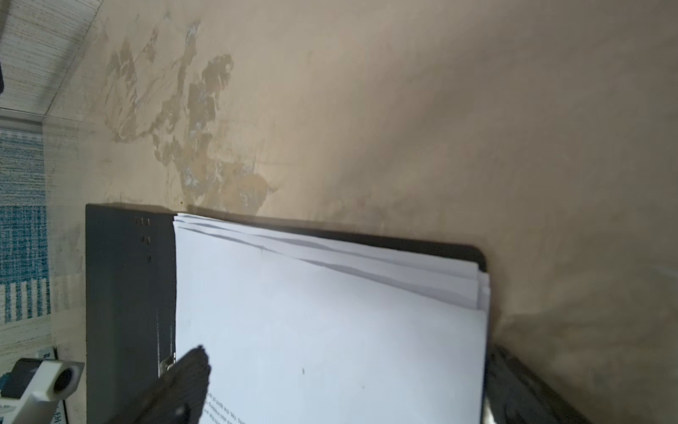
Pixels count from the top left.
Looking at the files at 327,328 and the point at 71,373, the camera sits closer to the files at 327,328.
Measured in 3D, the distance from the files at 327,328 to the point at 579,48 is 13.5 centimetres.
Of the point at 220,306 and the point at 498,321, the one sitting further away is the point at 220,306.
The z-distance from the camera to the point at 669,129 is 7.1 centimetres.
